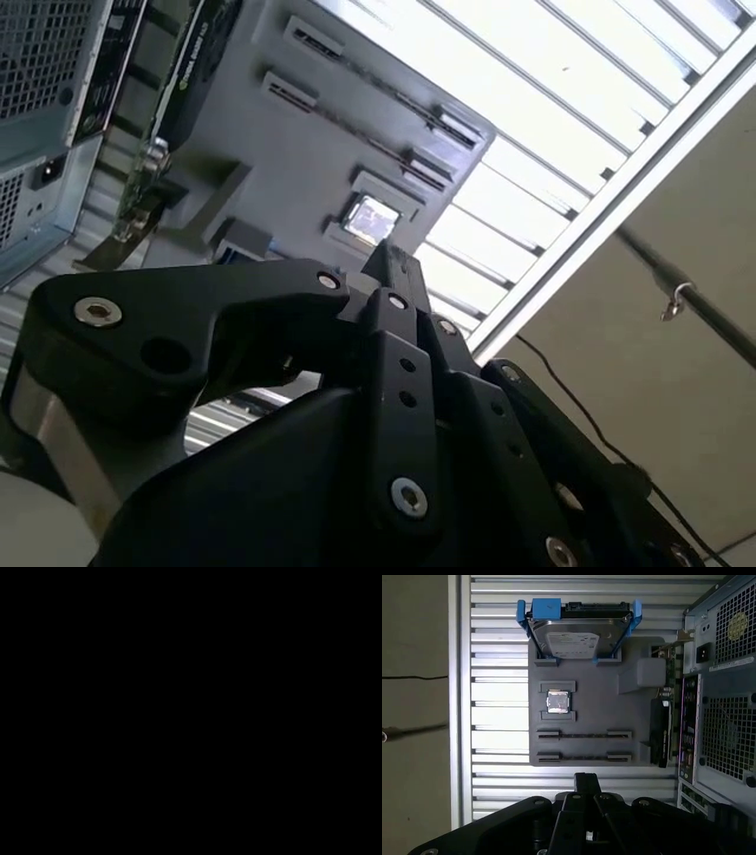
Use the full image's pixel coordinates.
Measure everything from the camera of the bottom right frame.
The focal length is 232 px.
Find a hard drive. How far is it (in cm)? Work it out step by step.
Position in the image: (578, 637)
Edge pixels: (524, 628), (632, 631)
Size in pixels = √((632 - 524)² + (631 - 628)²) = 108 px
True size ≈ 11.1 cm
Distance = focal length · true size / size in pixels = 232 · 11.1 / 108 = 23.8 cm
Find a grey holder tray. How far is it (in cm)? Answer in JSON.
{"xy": [607, 712], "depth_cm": 36.7}
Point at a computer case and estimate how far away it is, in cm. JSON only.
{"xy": [727, 721], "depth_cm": 26.2}
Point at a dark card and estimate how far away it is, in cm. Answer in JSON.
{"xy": [661, 736], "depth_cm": 30.1}
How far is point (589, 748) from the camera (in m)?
0.37
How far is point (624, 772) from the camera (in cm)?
37.9
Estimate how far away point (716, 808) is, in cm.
24.5
